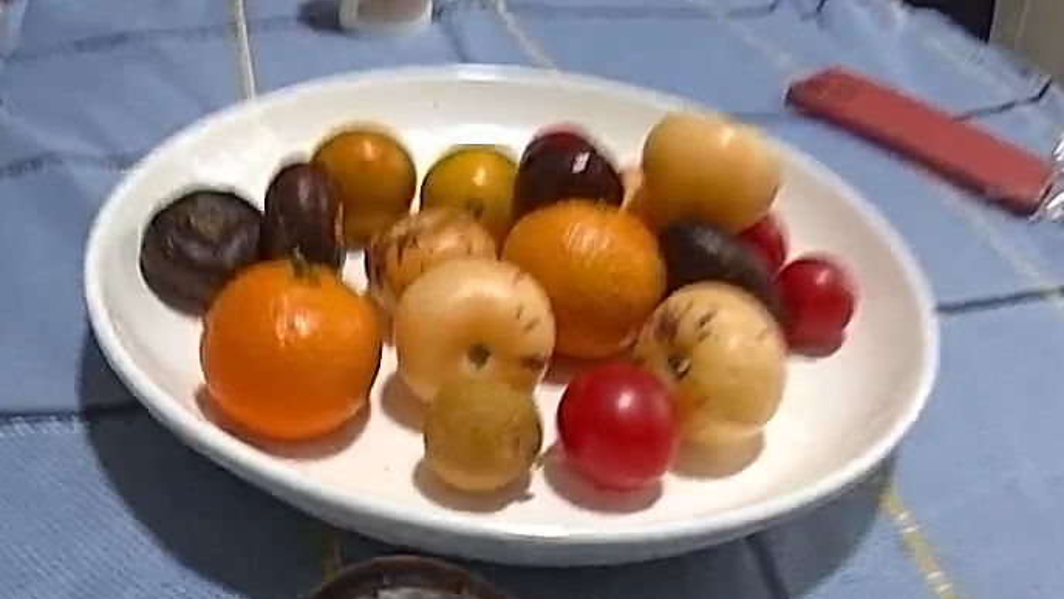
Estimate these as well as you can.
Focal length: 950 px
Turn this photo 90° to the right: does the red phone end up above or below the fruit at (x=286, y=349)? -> below
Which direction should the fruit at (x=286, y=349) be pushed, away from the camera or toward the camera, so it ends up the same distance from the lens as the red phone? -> away from the camera
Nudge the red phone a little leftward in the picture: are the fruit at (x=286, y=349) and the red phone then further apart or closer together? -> closer together
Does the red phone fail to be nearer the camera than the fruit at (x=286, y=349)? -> yes
